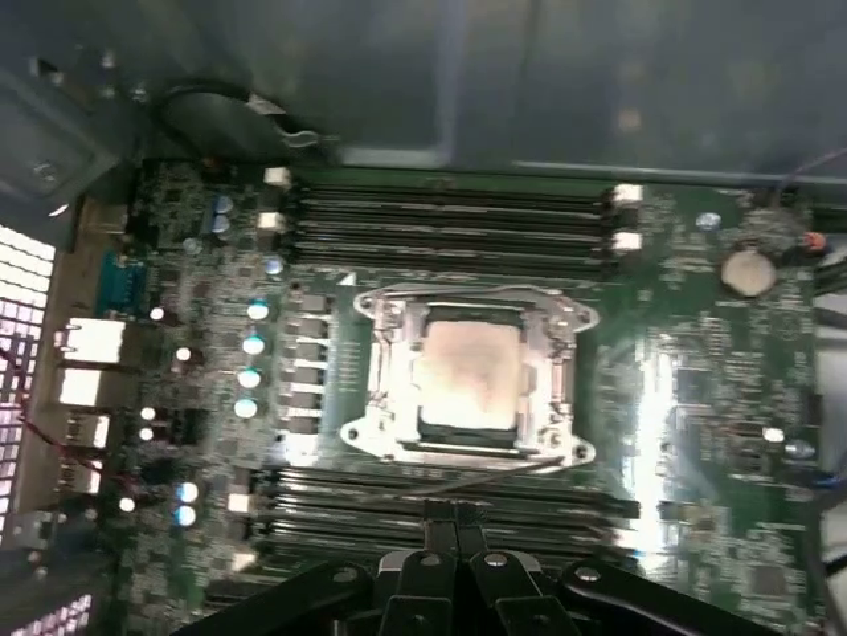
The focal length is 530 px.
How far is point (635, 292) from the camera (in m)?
0.23
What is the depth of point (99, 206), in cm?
22.0
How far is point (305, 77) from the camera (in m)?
0.19
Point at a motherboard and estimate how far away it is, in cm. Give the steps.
Location: (380, 337)
Opposite edges: (139, 398), (816, 396)
Apparent span = sqrt((816 - 139)^2 + (398 - 396)^2) = 677 px
Actual span ≈ 28.9 cm
Distance from the camera = focal length * actual span / apparent span = 530 * 28.9 / 677 = 22.6 cm
